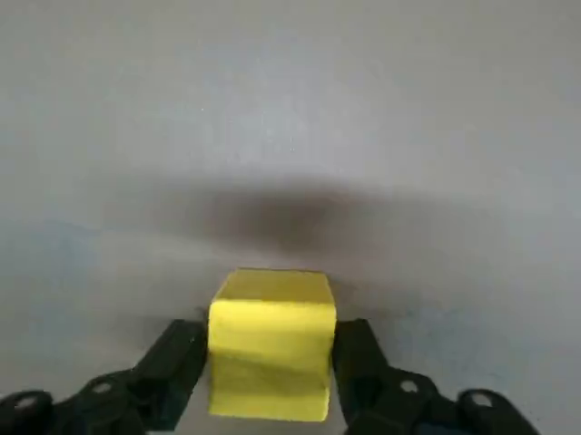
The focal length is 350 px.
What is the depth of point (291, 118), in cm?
17.3
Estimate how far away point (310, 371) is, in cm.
13.4
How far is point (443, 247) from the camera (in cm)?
18.1
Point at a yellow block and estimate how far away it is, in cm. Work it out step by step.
Location: (270, 344)
Endpoints: (208, 341), (332, 347)
Size in pixels = √((332 - 208)² + (347 - 341)²) = 124 px
True size ≈ 4.7 cm
Depth = focal length · true size / size in pixels = 350 · 4.7 / 124 = 13.3 cm
